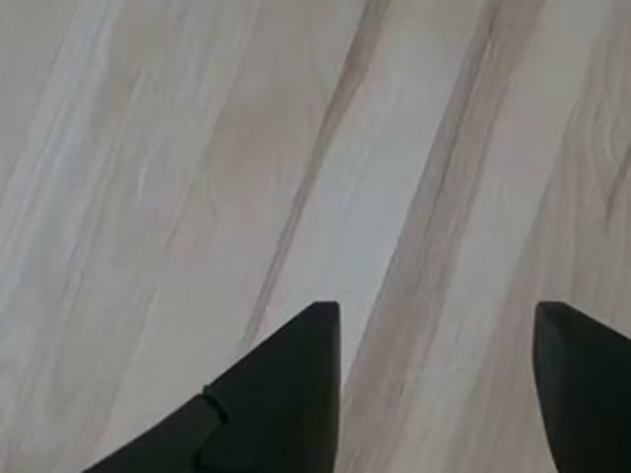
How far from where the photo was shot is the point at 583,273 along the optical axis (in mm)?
253

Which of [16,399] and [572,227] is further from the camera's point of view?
[16,399]

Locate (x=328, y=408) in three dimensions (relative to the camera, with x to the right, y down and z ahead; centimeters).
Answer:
(0.2, 2.2, 9.2)

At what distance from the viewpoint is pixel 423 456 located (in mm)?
267

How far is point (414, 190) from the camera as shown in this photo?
278 millimetres

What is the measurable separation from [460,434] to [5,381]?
0.206m

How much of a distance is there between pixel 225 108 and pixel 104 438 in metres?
0.150

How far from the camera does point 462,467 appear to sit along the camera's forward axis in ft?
0.857

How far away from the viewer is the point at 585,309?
9.91 inches

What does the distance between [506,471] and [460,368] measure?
40 mm

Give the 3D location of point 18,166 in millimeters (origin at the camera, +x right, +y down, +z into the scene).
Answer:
(-138, -33, 346)

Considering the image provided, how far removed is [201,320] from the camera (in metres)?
0.304

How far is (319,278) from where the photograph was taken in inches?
11.33

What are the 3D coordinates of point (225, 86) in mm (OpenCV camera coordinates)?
(-38, -65, 312)

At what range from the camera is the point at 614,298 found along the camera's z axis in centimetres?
24.9

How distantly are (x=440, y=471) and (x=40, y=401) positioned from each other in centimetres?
18.0

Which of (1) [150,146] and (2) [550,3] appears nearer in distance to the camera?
(2) [550,3]

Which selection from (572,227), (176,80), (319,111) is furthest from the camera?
(176,80)

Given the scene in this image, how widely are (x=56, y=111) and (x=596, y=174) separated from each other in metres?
0.243

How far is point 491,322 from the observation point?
0.862 feet

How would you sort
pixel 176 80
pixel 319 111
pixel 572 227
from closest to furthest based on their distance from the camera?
pixel 572 227, pixel 319 111, pixel 176 80

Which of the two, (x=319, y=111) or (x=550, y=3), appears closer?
(x=550, y=3)

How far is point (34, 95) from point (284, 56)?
0.420 feet
